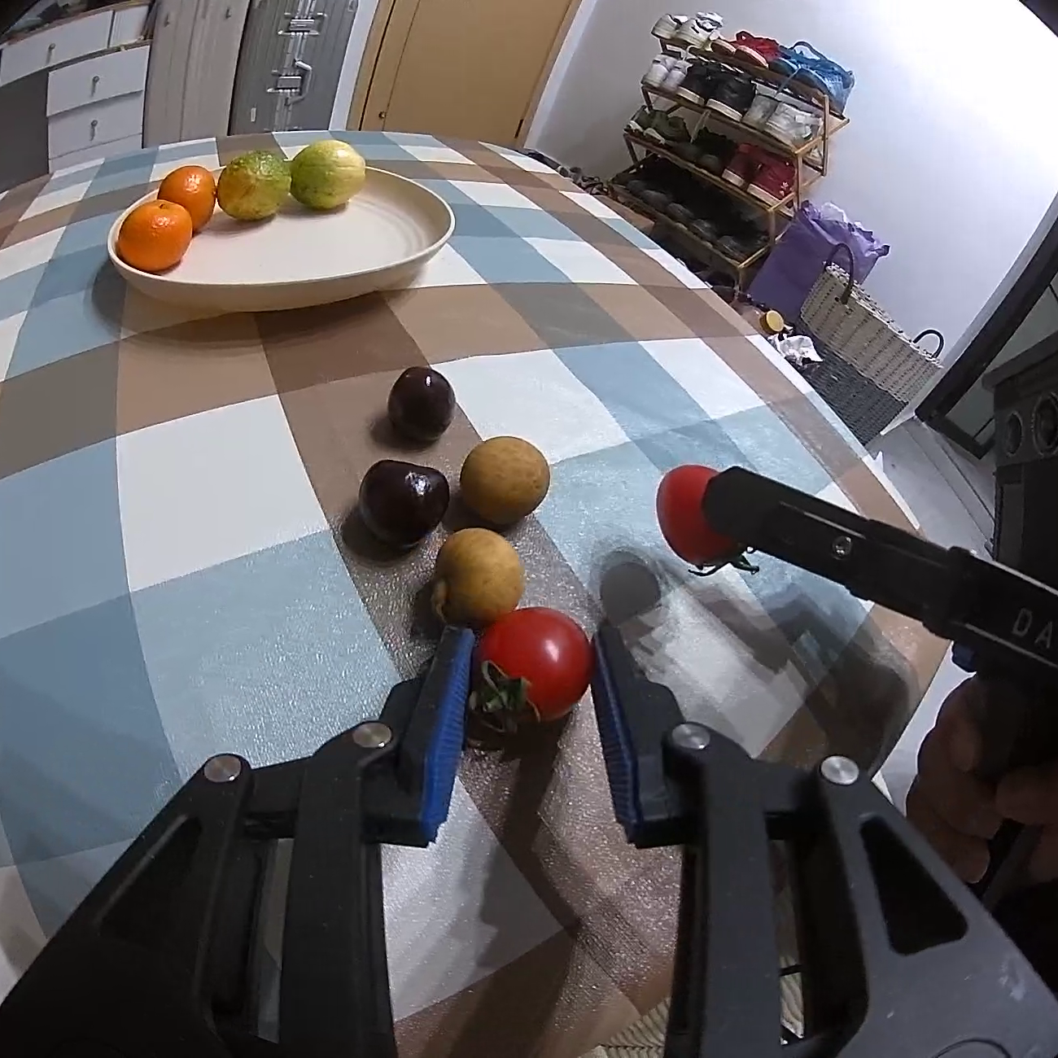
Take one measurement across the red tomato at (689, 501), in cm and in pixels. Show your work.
Actual span ≈ 3.1 cm
Edges: (679, 467), (708, 564)
Apparent span = sqrt((708 - 679)^2 + (564 - 467)^2) = 101 px
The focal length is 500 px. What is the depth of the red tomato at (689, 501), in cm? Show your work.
Depth = focal length * actual span / apparent span = 500 * 3.1 / 101 = 15.3 cm
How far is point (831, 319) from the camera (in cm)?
88.4
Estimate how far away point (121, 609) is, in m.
0.103
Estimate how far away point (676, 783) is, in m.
0.071
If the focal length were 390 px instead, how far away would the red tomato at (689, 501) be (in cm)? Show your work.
Depth = focal length * actual span / apparent span = 390 * 3.1 / 101 = 12.0 cm
